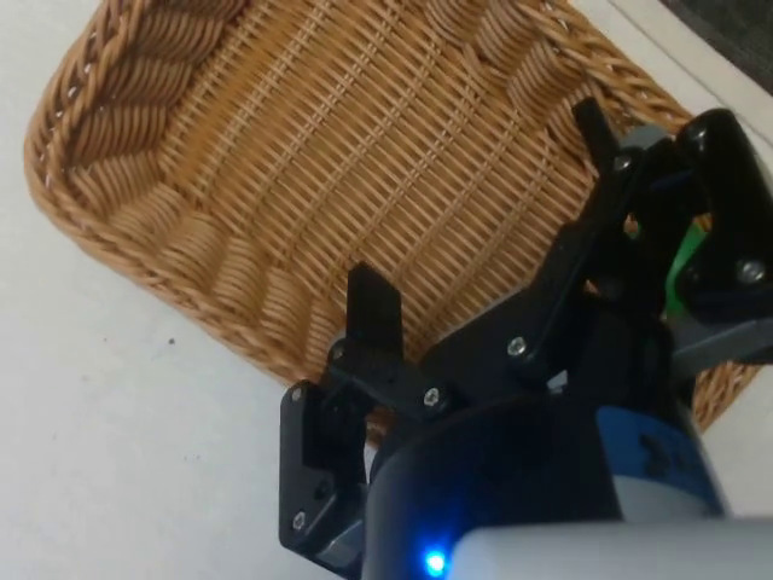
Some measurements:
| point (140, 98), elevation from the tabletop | 3 centimetres |
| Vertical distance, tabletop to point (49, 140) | 7 centimetres |
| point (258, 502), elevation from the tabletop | 0 centimetres |
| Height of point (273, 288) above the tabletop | 3 centimetres |
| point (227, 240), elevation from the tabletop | 2 centimetres |
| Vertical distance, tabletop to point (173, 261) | 6 centimetres |
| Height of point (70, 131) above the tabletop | 6 centimetres |
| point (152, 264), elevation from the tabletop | 7 centimetres |
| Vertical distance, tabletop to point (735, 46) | 0 centimetres |
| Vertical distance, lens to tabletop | 36 centimetres |
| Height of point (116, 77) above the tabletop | 5 centimetres |
